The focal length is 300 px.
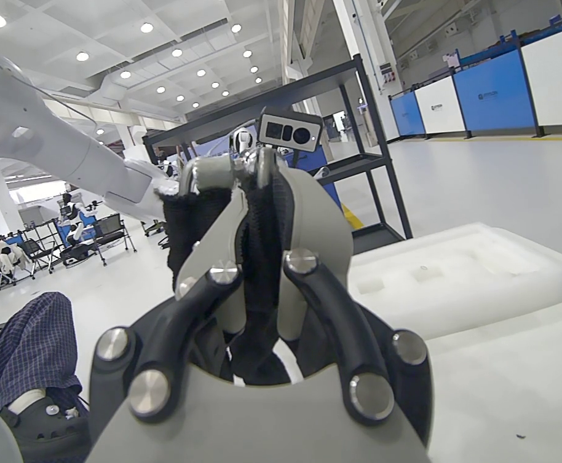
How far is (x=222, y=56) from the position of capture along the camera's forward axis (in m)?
5.901

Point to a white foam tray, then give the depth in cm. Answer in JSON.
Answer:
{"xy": [463, 271], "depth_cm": 45.6}

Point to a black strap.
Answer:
(184, 230)

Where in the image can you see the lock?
(210, 172)

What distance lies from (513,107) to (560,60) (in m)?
0.816

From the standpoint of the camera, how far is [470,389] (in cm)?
32.1

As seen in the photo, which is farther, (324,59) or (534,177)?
(324,59)

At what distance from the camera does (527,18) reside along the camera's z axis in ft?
13.626

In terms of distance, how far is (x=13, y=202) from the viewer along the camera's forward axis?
524.3 cm

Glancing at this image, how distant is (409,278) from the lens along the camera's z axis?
0.485 m

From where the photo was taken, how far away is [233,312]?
94mm

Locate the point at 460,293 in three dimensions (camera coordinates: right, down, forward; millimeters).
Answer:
(234, 82, 398)

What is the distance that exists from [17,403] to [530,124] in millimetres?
4898

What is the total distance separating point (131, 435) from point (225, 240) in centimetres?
5.6

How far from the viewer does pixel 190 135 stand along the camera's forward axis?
1.249 metres

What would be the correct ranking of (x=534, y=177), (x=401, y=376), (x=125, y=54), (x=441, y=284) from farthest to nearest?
(x=125, y=54) → (x=534, y=177) → (x=441, y=284) → (x=401, y=376)

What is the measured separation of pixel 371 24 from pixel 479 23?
3.137m

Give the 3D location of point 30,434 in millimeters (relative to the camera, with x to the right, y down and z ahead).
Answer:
(-469, 384, 545)

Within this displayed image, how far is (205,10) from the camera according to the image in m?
4.622
